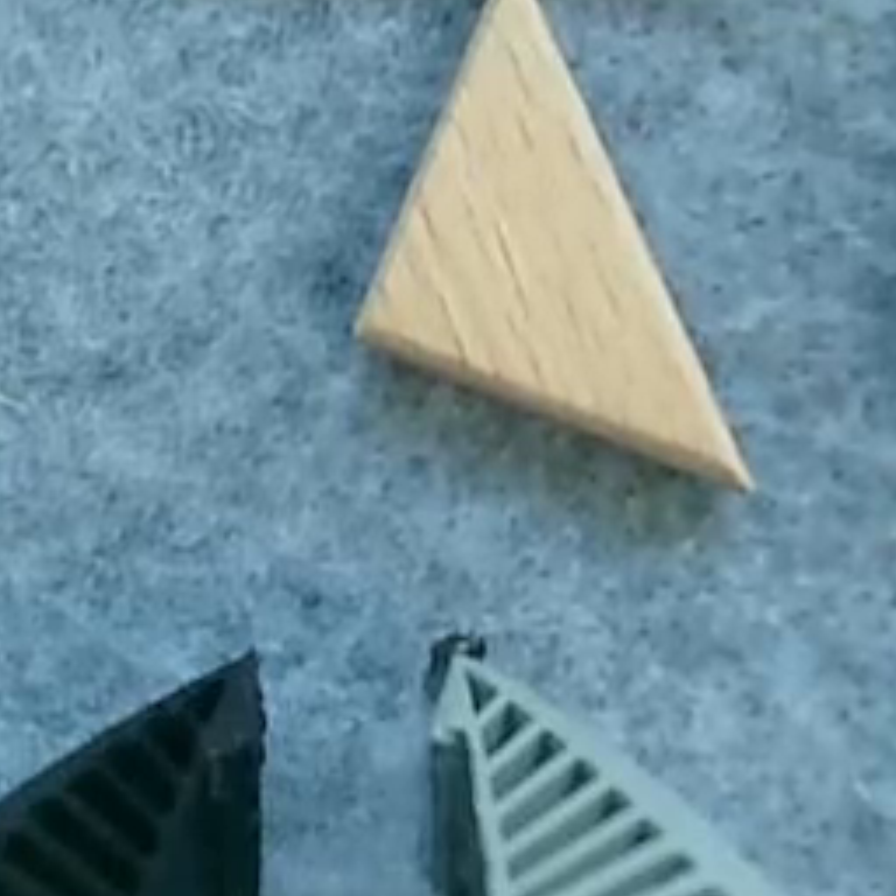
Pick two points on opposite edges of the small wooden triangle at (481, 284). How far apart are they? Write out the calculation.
Actual size ≈ 2.4 cm
Edge pixels: (361, 339), (632, 217)
Size in the image = sqrt((632 - 361)^2 + (339 - 217)^2) = 297 px
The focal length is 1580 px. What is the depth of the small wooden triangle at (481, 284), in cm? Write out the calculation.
Depth = focal length * actual size / size in the image = 1580 * 2.4 / 297 = 12.8 cm
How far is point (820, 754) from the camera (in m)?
0.130
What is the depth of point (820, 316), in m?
0.133
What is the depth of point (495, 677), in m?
0.125
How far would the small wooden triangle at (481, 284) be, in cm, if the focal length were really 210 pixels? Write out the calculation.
Depth = focal length * actual size / size in the image = 210 * 2.4 / 297 = 1.7 cm
